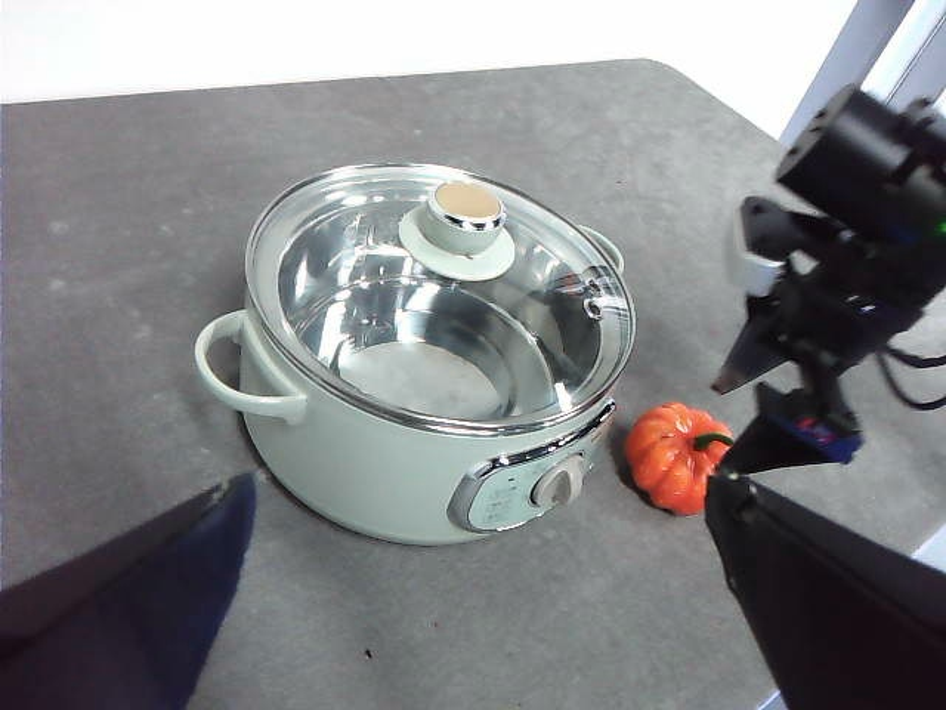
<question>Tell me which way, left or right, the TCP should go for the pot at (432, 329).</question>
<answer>left</answer>
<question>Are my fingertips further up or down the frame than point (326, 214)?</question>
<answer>Down</answer>
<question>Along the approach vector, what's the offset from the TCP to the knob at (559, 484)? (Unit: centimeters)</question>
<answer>22</answer>
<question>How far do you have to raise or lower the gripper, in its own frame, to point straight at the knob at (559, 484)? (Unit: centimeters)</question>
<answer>down by 13</answer>
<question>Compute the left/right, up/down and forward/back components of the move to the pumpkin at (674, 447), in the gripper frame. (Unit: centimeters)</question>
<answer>right by 14, down by 16, forward by 31</answer>
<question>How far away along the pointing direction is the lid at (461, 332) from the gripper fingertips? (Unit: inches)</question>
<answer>16</answer>
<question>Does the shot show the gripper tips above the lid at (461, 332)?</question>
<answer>Nope</answer>
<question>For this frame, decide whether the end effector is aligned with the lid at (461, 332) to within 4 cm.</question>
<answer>Nope</answer>
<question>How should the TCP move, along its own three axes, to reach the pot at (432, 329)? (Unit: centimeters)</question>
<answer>left by 4, down by 10, forward by 41</answer>
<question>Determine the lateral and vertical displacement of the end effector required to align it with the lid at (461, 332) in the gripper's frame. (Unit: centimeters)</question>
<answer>left by 2, down by 10</answer>
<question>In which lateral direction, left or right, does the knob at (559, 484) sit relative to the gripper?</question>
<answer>right</answer>
